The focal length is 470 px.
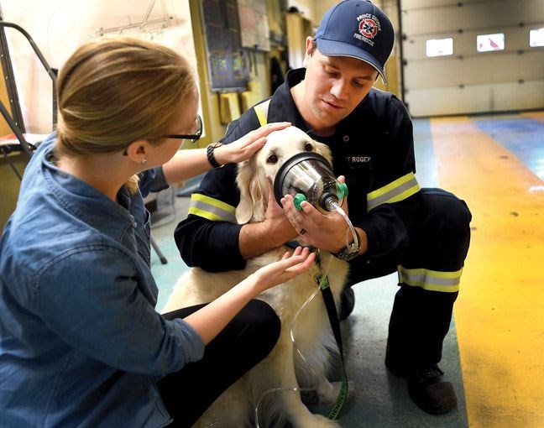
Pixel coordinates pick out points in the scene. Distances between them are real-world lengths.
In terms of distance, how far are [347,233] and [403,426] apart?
2.27ft

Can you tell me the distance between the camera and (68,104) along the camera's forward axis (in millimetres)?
905

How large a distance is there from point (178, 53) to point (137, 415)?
802 millimetres

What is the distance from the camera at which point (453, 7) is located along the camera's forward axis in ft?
38.8

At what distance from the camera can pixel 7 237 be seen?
92cm

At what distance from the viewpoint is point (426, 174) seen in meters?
5.17

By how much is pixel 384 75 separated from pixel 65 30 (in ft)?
10.2

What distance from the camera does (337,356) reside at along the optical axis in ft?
6.20

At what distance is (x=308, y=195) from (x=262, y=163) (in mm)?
250

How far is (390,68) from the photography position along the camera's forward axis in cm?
1131

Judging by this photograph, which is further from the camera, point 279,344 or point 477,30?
point 477,30

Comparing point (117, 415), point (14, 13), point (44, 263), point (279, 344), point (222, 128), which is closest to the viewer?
point (44, 263)

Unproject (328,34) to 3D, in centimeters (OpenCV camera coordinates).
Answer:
(18, -57, 150)

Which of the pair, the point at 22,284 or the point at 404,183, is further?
the point at 404,183

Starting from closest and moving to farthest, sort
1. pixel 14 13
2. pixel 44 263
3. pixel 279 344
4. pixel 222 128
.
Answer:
pixel 44 263
pixel 279 344
pixel 14 13
pixel 222 128

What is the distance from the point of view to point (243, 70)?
6.91 metres

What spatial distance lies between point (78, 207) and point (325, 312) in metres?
1.02

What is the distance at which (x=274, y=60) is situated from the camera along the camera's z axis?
8633 mm

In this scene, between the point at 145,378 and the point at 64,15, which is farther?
the point at 64,15

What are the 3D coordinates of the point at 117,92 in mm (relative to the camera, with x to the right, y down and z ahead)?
(-291, -228, 881)

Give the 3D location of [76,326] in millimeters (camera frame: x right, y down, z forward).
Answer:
(-371, 214, 890)

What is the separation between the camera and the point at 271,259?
157 centimetres

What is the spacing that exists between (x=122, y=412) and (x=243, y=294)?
37 centimetres
